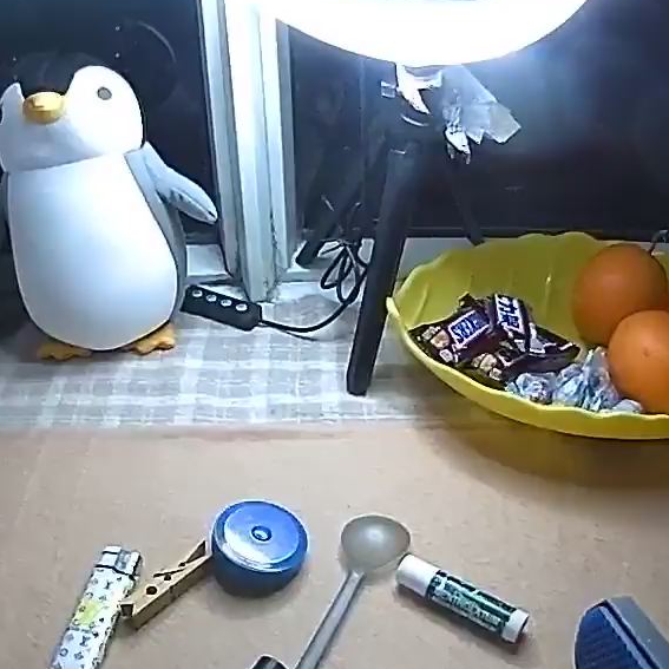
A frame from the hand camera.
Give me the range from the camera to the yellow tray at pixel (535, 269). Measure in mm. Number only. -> 526
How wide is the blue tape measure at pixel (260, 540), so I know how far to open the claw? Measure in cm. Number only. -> 5.1
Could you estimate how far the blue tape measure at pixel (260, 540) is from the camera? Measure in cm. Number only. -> 37.0
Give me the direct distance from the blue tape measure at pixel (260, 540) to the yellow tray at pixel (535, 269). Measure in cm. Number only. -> 31.1
